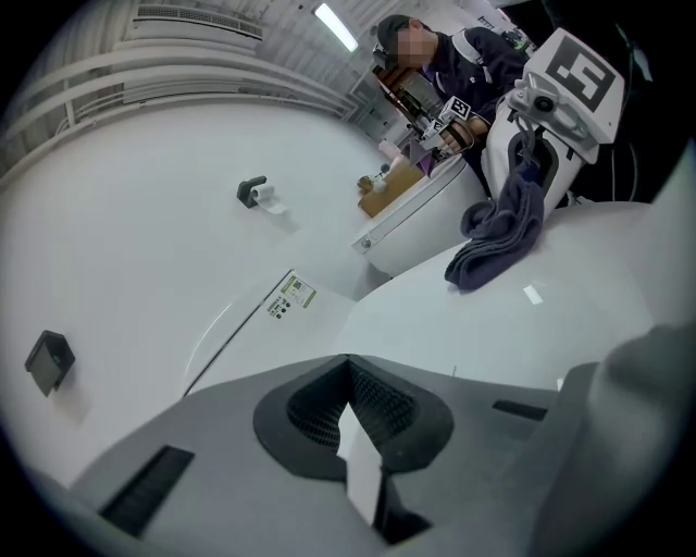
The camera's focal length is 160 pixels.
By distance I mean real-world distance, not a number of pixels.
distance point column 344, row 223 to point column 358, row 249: 0.349 meters
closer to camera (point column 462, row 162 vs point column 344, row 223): point column 462, row 162
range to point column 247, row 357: 0.253 meters
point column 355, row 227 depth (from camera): 1.121 meters
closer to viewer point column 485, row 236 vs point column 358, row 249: point column 485, row 236
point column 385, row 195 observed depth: 1.198 meters
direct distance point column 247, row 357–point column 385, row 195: 1.320 meters
